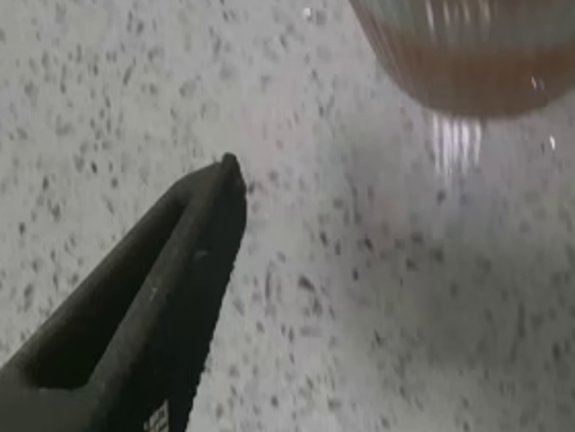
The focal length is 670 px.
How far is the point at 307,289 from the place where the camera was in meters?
0.189

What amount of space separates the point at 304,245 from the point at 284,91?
1.84 inches

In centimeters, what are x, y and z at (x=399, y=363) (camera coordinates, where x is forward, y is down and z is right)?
(17.8, 4.0, 3.0)

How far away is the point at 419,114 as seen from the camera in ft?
0.623

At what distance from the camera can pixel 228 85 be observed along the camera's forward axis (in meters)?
0.207

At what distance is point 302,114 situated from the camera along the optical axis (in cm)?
19.9

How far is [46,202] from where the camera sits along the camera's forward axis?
0.214 metres

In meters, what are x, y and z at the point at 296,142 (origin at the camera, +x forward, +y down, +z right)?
(0.198, -0.021, 0.003)

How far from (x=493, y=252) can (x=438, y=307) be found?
22 millimetres

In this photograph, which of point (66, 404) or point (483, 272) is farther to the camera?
point (483, 272)

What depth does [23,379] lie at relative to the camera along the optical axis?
3.31 inches

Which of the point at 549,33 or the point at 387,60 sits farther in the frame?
the point at 387,60

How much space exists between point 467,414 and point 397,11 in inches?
4.12

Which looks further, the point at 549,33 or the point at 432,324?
the point at 432,324

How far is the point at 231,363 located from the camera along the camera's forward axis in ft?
0.624

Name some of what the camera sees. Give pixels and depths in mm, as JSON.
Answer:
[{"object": "liquid", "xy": [491, 50], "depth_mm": 134}]

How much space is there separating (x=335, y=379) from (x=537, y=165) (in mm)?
81

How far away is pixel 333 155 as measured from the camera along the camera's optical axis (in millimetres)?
194
